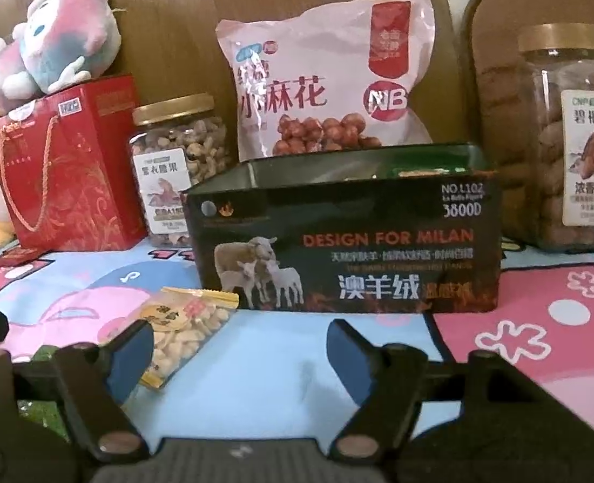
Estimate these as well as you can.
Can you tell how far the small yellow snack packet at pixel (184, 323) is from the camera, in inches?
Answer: Roughly 9.1 inches.
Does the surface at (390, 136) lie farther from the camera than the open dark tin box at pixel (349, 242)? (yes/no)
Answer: Yes.
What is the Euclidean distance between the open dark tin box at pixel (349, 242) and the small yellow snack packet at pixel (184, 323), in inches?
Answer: Roughly 4.3 inches.
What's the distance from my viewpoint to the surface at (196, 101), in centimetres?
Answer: Roughly 37.8 centimetres.
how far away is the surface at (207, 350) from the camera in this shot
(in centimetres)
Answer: Roughly 23.2 centimetres.
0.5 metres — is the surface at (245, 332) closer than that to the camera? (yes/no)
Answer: Yes.
